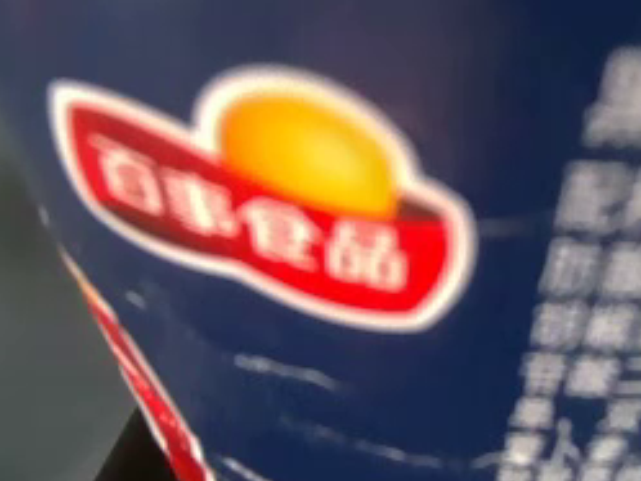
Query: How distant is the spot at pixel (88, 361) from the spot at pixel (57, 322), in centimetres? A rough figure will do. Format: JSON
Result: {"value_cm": 2}
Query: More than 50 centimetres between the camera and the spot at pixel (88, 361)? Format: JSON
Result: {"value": false}
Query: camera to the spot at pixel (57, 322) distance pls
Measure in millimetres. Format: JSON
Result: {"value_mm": 271}
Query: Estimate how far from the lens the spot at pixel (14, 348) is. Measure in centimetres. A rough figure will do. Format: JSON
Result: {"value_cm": 26}
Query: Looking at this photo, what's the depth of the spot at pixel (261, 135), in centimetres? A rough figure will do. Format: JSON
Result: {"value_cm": 4}
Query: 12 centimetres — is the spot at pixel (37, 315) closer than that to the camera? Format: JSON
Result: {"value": false}
